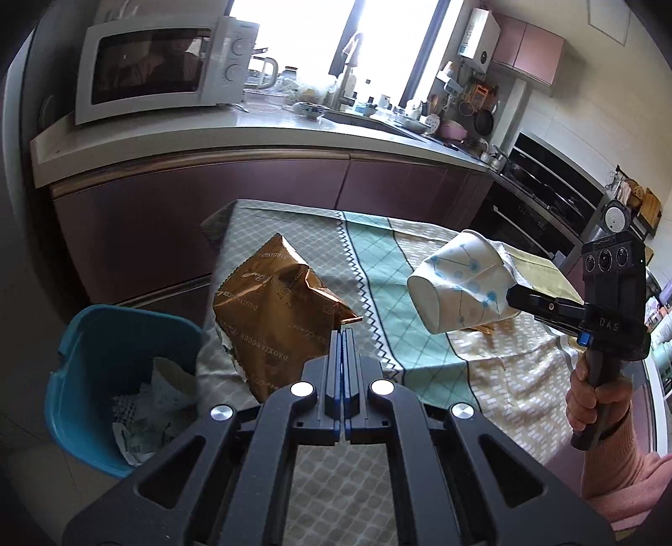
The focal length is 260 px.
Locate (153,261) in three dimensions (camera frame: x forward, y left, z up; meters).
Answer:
(0.468, 0.411, 0.021)

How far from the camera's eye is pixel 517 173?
1.475 m

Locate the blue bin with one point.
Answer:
(67, 398)

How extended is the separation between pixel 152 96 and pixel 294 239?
511mm

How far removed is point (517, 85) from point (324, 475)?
265.0cm

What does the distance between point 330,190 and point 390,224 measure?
0.331 metres

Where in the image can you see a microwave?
(159, 71)

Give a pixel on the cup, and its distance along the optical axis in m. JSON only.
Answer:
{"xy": [457, 286], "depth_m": 0.177}

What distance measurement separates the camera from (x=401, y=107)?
1532mm

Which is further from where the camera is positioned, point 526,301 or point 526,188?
point 526,188

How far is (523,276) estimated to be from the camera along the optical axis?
0.492m

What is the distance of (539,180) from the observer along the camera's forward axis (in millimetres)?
1525

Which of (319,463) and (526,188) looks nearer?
(319,463)

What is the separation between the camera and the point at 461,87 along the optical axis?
1458 mm

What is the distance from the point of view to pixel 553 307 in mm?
154

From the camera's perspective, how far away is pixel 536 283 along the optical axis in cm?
49.4

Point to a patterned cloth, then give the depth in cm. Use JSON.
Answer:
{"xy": [420, 357], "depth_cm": 24.4}

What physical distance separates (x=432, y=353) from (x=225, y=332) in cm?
21.1

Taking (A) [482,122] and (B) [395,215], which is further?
(A) [482,122]

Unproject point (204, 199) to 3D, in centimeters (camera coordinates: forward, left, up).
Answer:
(46.9, 27.8, 14.9)

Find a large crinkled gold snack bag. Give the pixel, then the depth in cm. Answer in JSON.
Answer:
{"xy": [273, 315], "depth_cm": 13.8}

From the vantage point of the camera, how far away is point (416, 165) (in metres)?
0.921
